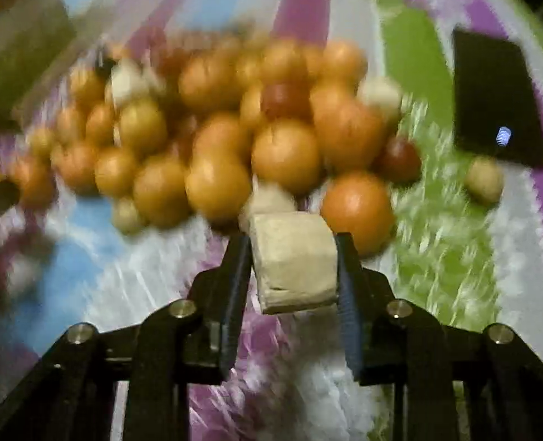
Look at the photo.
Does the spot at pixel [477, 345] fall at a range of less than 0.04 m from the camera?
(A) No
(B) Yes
(A) No
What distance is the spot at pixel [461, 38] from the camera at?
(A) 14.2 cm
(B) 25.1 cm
(B) 25.1 cm
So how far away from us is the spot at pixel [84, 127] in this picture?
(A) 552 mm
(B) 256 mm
(B) 256 mm
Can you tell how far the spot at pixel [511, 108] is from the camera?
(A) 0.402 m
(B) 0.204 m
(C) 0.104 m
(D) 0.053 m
(B) 0.204 m
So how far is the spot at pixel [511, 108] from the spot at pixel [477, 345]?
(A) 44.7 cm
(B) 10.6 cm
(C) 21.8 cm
(C) 21.8 cm
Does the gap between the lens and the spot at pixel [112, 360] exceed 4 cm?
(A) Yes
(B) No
(A) Yes
